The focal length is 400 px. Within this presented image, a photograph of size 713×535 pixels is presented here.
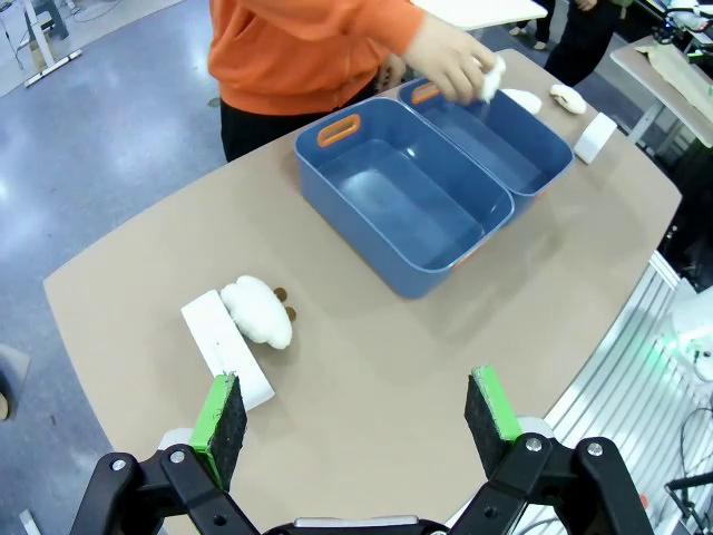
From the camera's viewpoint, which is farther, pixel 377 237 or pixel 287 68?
pixel 287 68

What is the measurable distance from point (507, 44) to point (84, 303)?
298.2 centimetres

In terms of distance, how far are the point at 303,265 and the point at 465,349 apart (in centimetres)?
24.4

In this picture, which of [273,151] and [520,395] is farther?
[273,151]

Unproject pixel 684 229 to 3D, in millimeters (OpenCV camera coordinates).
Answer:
(1665, -225, 1560)

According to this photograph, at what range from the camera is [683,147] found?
6.123 feet

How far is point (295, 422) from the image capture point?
1.467ft

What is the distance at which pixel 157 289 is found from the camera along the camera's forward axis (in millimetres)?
504

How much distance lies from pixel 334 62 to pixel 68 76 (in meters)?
2.565

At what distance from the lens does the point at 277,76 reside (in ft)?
2.020

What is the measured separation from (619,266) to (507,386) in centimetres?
33.6

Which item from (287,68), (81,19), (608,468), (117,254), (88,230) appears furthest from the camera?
(81,19)

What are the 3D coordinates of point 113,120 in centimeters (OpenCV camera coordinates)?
(-132.3, -83.0, 181.6)

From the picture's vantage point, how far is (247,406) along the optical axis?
0.415 metres

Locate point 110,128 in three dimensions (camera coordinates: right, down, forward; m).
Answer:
(-1.307, -0.771, 1.785)

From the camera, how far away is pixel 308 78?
2.086ft

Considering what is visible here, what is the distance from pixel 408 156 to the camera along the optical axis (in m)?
0.648

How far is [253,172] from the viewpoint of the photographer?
61.3cm

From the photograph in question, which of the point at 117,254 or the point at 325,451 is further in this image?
the point at 117,254

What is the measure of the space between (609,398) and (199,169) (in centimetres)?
173.6

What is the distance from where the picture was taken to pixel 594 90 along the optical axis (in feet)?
7.768

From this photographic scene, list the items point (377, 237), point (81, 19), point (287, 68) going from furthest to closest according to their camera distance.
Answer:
1. point (81, 19)
2. point (287, 68)
3. point (377, 237)

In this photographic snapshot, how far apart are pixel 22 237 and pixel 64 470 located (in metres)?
1.082
